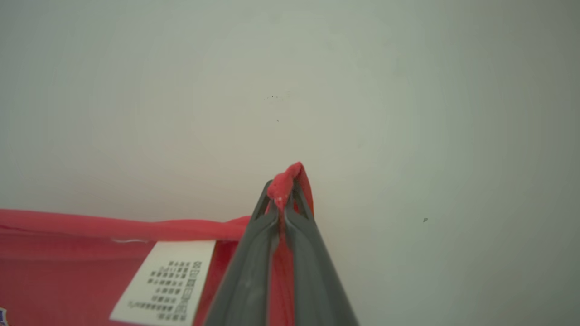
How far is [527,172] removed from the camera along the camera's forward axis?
25.5 cm

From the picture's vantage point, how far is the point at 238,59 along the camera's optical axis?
0.230 meters

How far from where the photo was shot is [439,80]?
0.225m

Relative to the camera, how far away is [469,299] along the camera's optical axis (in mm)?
290

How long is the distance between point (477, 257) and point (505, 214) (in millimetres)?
66

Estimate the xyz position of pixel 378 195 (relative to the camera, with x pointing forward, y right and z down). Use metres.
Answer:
(0.263, 0.104, 0.018)

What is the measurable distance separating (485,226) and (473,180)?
6.8cm

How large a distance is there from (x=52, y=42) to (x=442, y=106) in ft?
1.396

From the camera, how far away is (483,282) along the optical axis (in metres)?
0.286

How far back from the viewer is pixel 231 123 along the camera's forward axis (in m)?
0.238

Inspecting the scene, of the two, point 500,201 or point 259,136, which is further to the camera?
point 500,201

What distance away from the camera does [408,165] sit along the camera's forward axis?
0.819 ft

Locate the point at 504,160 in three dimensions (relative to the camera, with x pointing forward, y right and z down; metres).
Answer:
(0.245, 0.245, -0.024)

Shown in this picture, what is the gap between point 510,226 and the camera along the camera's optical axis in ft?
0.916

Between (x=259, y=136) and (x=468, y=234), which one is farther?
(x=468, y=234)

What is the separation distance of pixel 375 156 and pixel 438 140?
6.9 cm

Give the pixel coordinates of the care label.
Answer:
(163, 285)
